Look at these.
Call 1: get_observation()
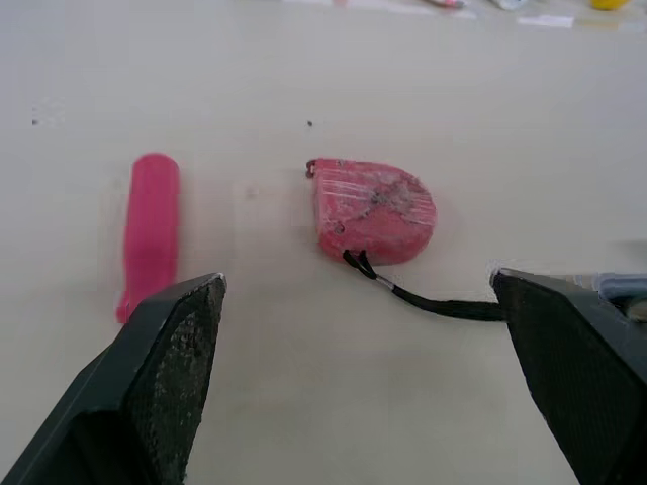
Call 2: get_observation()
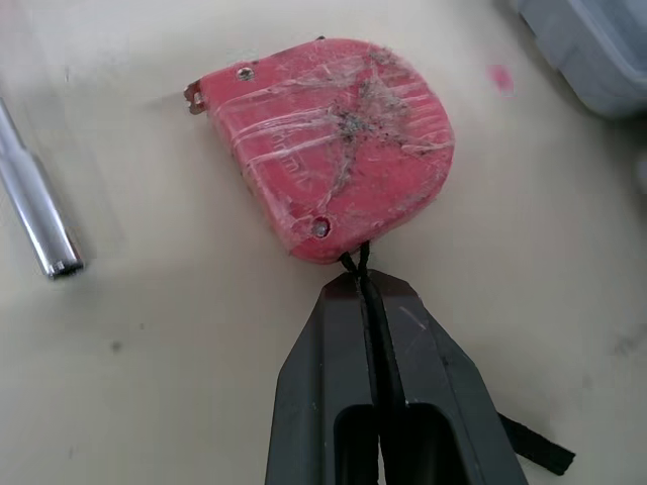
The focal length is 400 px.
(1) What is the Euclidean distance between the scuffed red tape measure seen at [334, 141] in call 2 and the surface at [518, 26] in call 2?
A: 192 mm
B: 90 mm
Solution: B: 90 mm
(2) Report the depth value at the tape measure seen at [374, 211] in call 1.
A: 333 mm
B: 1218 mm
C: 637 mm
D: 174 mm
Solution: D: 174 mm
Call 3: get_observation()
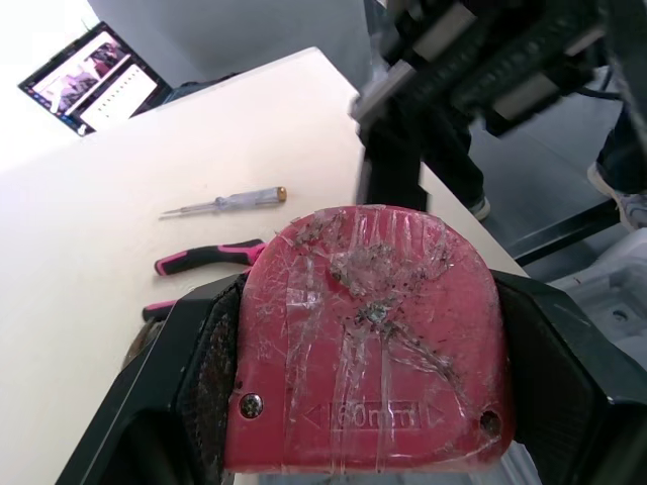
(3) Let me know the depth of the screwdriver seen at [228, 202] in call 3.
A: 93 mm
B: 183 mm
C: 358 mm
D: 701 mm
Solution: C: 358 mm
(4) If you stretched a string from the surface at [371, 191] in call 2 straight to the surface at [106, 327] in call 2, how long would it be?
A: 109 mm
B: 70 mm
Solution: B: 70 mm
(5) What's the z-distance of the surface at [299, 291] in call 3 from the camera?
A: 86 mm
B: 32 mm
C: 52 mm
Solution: A: 86 mm
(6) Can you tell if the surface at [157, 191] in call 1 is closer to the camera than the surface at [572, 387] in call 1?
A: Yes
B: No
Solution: B: No
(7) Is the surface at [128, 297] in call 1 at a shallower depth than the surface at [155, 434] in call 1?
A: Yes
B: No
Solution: B: No
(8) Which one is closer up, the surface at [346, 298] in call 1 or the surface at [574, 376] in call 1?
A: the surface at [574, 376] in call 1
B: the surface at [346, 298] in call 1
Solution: A: the surface at [574, 376] in call 1
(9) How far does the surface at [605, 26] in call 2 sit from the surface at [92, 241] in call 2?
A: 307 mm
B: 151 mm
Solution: B: 151 mm
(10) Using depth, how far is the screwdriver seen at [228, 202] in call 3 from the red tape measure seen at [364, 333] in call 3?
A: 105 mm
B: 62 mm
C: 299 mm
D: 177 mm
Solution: C: 299 mm
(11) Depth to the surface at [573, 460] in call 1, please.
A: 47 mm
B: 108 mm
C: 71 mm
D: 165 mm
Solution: C: 71 mm
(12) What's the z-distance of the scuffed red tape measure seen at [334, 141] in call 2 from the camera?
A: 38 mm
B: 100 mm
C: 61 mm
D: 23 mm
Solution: B: 100 mm
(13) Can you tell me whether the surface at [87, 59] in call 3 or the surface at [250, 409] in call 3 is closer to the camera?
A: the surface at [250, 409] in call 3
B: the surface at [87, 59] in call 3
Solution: A: the surface at [250, 409] in call 3
